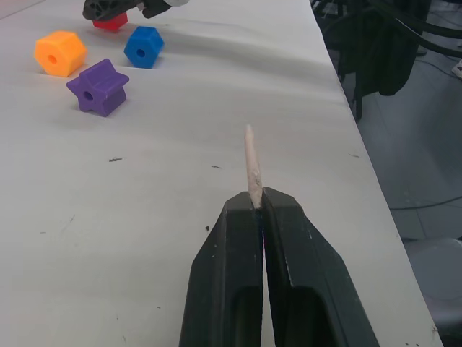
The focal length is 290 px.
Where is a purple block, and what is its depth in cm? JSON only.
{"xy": [98, 90], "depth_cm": 19.6}
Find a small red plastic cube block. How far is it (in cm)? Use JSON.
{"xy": [112, 25], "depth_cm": 30.9}
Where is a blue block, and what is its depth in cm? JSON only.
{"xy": [145, 43], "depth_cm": 25.0}
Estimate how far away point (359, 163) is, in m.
0.192
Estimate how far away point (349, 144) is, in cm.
20.6
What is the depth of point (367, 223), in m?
0.155
